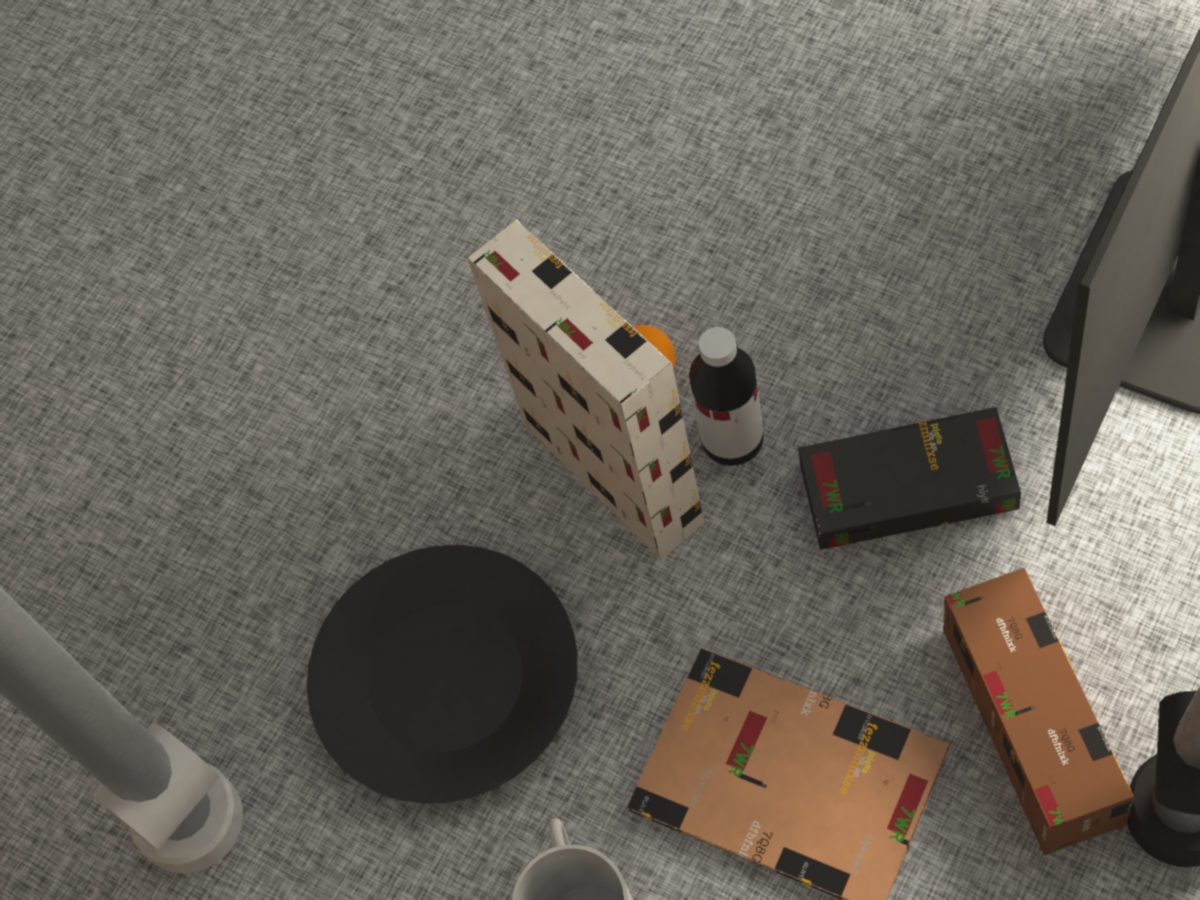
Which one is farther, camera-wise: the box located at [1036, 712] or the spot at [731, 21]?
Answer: spot at [731, 21]
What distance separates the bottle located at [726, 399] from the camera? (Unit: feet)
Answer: 5.8
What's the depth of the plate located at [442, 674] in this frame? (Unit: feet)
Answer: 5.9
